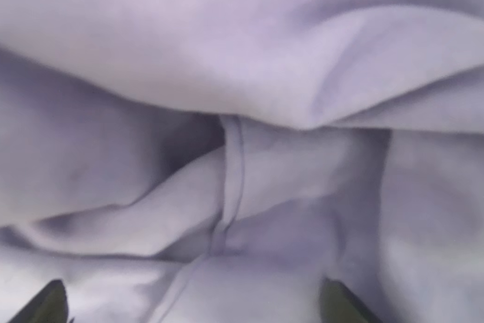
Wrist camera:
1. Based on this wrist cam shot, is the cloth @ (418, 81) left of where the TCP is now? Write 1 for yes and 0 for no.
0
